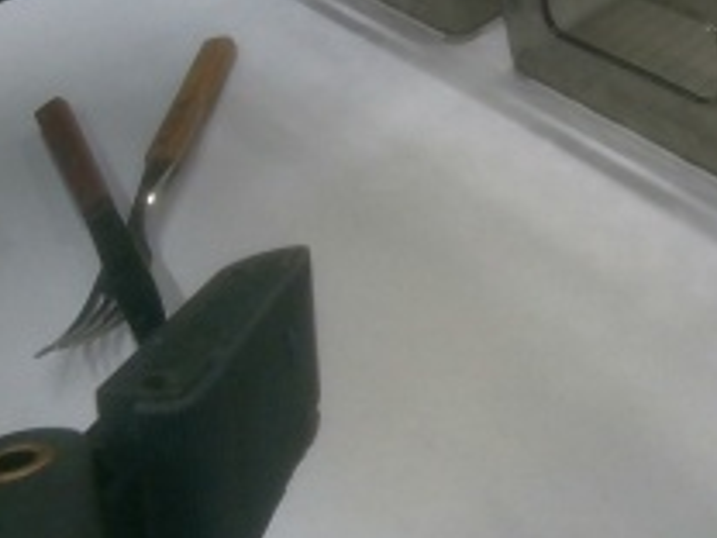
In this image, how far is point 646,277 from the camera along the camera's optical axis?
22.7cm

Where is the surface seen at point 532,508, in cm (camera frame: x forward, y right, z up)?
(19.2, 4.6, -6.2)

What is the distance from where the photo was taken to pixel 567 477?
194 millimetres

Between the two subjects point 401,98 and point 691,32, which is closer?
point 691,32

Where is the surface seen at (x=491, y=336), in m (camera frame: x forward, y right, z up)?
(0.232, 0.042, -0.021)

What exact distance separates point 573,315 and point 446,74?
0.493 feet

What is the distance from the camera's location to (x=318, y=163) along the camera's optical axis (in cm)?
31.5

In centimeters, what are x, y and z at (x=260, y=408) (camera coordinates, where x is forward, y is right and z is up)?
(8.5, -1.0, -1.5)

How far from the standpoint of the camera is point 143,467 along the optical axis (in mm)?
72

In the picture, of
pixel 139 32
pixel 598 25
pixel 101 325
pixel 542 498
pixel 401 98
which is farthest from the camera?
pixel 139 32

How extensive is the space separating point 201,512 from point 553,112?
0.837ft

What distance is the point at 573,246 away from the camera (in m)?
0.245

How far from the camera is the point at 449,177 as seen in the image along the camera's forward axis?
0.940ft

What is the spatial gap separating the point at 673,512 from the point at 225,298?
14.2 cm

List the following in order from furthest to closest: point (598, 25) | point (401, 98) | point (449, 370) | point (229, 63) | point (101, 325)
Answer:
point (229, 63) → point (401, 98) → point (101, 325) → point (598, 25) → point (449, 370)

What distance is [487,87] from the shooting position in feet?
1.043

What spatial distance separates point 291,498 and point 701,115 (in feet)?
0.574

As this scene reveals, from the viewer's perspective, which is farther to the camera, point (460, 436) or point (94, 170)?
point (94, 170)

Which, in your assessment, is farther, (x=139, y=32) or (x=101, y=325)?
(x=139, y=32)

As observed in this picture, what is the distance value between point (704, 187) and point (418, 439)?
131mm

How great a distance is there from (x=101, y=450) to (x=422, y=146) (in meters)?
0.245

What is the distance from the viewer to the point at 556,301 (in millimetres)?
232

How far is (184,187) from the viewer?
0.330 meters
